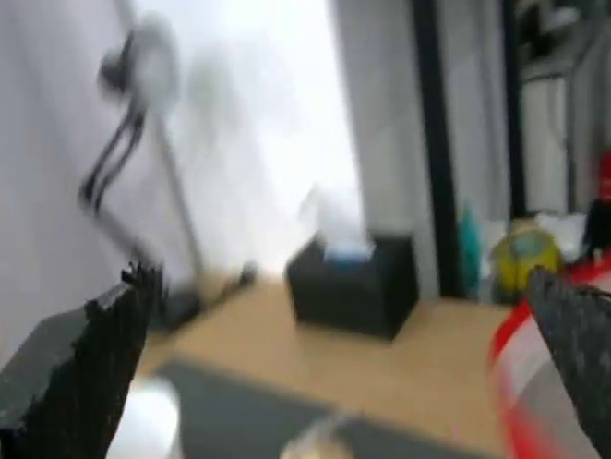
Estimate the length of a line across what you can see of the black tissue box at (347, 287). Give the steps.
Actual size: about 22.8 cm
Edges: (289, 287), (417, 287)
Apparent size = 417 - 289 = 128 px
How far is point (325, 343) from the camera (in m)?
0.790
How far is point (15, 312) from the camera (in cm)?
112.5
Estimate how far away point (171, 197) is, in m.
1.144
